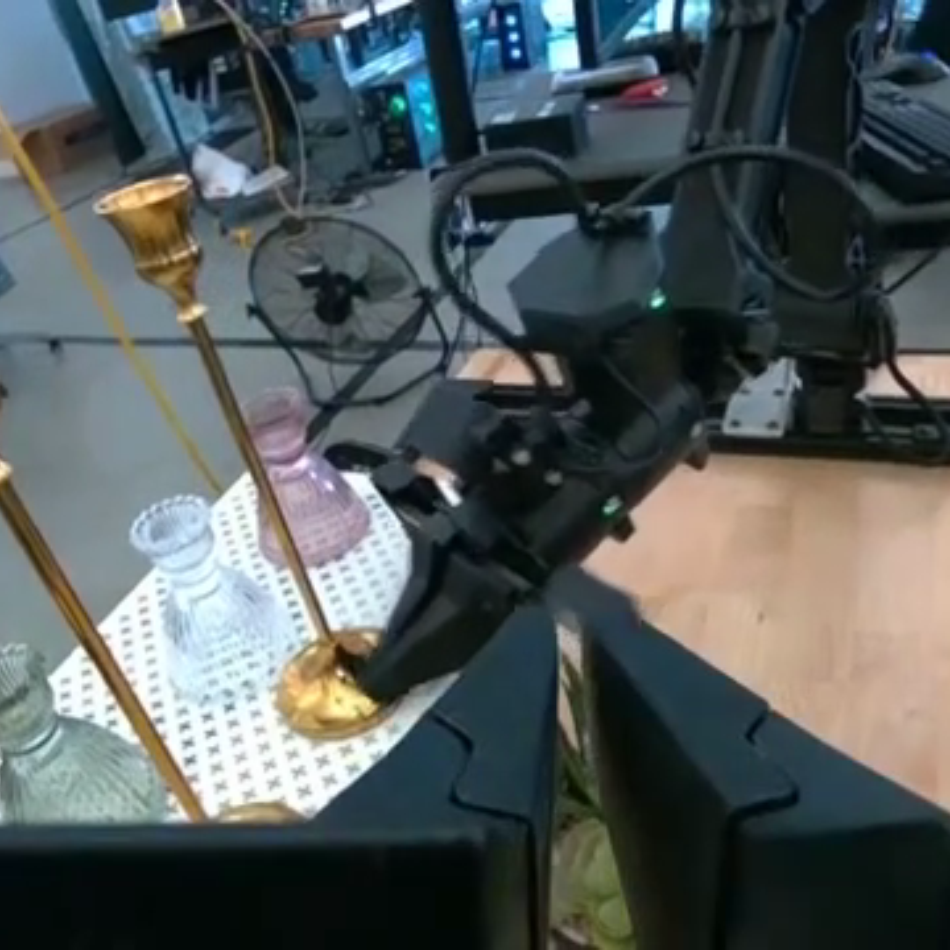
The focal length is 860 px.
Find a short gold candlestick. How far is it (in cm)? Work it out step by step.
Pixel: (328, 711)
Opposite edges: (147, 179), (350, 734)
Span in the image = √((350 − 147)² + (734 − 179)²) = 591 px
Actual span ≈ 24.2 cm
Distance = focal length × actual span / span in the image = 860 × 24.2 / 591 = 35.2 cm
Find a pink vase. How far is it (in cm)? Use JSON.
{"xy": [323, 505], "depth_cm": 49.4}
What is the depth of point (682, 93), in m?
1.189
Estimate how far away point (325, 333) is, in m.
2.713
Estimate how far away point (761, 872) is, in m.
0.054
